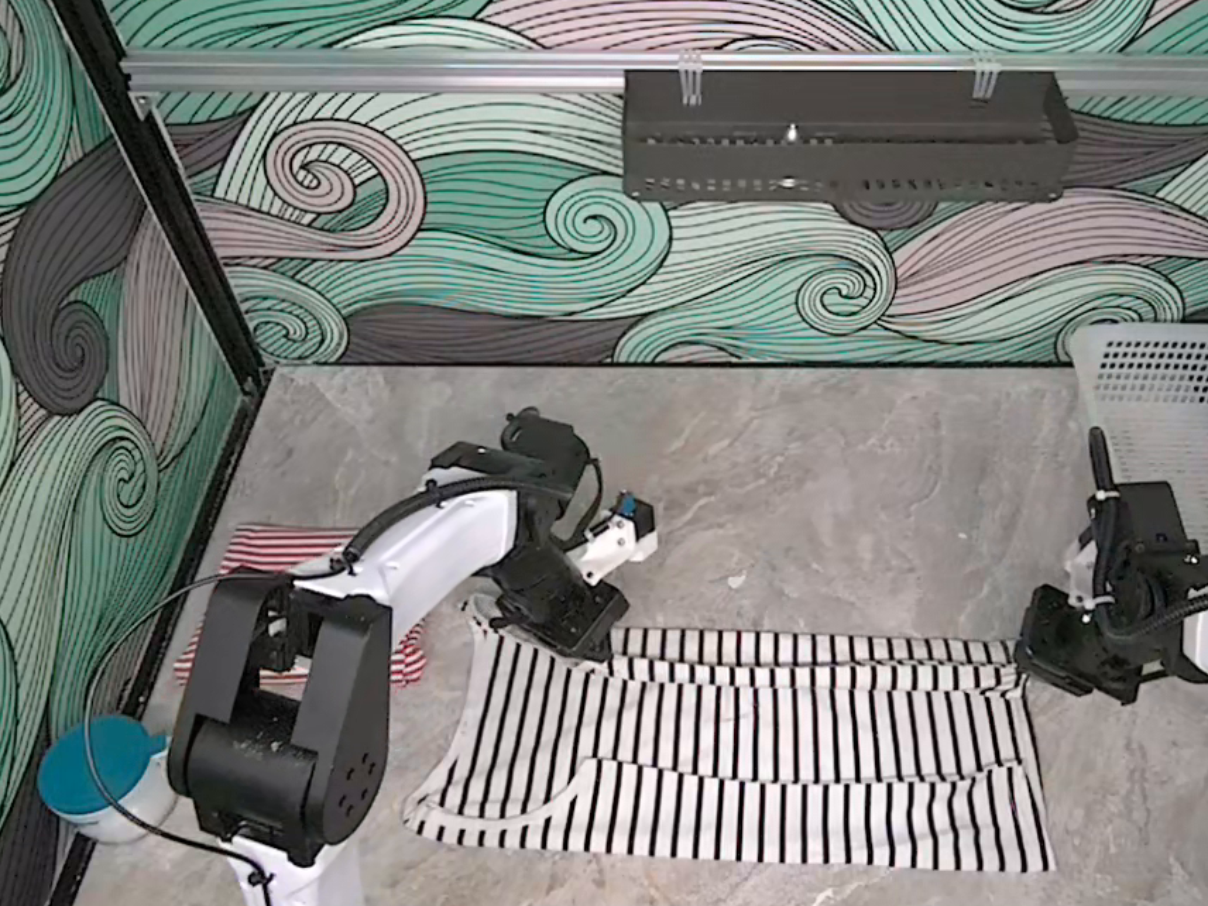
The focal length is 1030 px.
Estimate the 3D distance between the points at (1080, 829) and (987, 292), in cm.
60.3
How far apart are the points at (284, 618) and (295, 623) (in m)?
0.007
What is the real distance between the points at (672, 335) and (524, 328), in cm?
17.7
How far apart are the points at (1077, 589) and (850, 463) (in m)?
0.27
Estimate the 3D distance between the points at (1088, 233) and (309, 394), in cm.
91.2
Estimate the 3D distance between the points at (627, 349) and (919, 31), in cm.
49.2
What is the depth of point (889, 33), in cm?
96.1
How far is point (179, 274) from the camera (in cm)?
112.4
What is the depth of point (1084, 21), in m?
0.95
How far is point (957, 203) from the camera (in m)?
1.11
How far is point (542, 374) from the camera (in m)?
1.24
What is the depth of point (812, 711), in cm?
94.5
